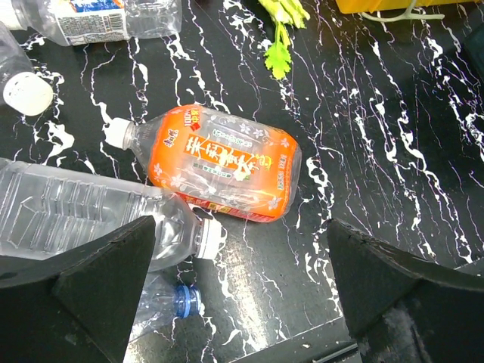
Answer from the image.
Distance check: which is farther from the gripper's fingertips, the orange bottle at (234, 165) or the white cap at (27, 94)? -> white cap
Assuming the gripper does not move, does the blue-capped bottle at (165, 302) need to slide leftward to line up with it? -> no
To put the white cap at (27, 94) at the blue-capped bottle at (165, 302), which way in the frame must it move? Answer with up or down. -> down
